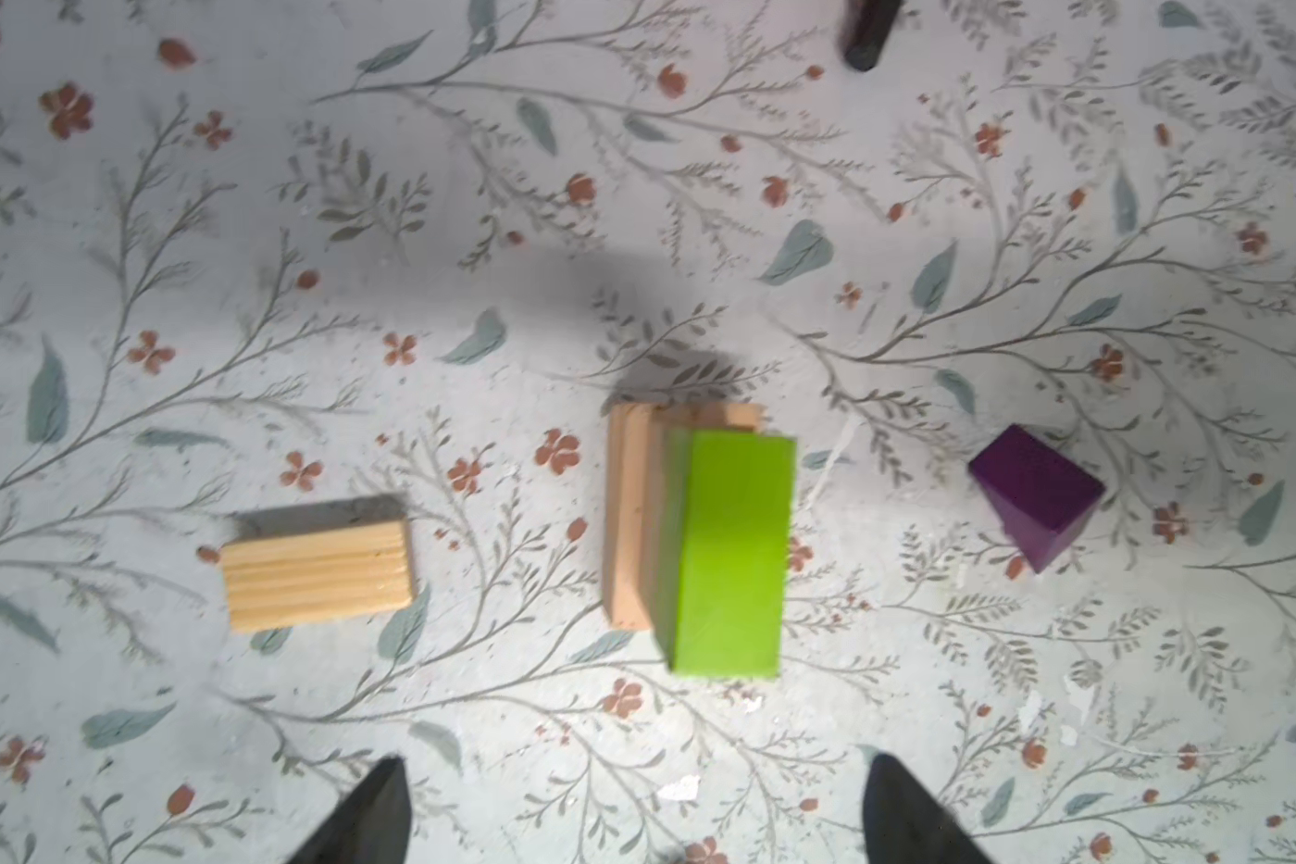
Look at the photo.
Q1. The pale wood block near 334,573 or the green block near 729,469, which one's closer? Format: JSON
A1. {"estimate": "green block"}

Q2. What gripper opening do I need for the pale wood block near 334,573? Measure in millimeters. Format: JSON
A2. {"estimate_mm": 29}

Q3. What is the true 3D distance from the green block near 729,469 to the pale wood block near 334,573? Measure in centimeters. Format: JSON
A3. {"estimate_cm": 14.6}

